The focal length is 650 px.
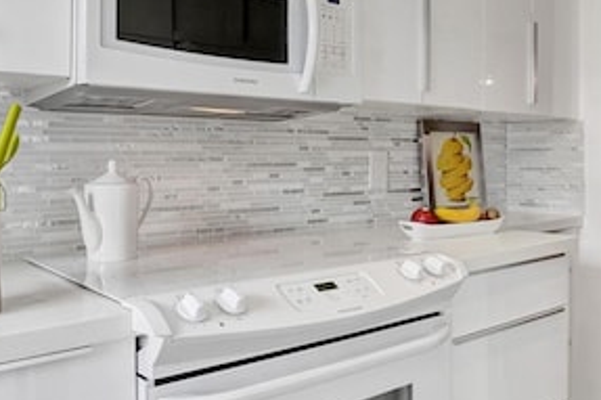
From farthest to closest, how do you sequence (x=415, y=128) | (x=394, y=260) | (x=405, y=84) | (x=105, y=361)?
(x=415, y=128)
(x=405, y=84)
(x=394, y=260)
(x=105, y=361)

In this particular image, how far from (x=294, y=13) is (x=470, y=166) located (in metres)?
1.36

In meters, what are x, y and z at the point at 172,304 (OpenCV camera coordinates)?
(-0.23, 0.19, 1.21)

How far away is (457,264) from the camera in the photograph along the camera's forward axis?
1.72 metres

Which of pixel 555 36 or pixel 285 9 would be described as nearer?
pixel 285 9

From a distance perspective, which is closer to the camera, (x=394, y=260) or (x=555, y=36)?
(x=394, y=260)

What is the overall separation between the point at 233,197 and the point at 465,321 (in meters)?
0.80

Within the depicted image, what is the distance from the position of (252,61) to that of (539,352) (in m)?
1.29

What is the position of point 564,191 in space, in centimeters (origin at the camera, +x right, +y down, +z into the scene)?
(117, -4, 287)

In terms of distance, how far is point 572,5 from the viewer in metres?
2.77

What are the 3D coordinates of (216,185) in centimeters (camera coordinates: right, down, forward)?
(-26, -5, 206)

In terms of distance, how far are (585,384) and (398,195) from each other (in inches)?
47.2

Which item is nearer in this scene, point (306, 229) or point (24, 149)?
point (24, 149)

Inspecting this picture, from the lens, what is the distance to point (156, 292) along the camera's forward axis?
1272 mm

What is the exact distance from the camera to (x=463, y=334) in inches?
72.2

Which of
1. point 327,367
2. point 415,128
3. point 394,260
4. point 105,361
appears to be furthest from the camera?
point 415,128

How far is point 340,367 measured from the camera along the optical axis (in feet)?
4.65

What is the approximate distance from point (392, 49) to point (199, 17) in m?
0.70

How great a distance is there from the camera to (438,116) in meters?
2.70

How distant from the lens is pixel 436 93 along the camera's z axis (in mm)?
2167

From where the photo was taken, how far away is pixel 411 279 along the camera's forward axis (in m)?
1.61

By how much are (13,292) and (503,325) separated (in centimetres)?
135

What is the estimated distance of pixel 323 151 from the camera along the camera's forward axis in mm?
2352
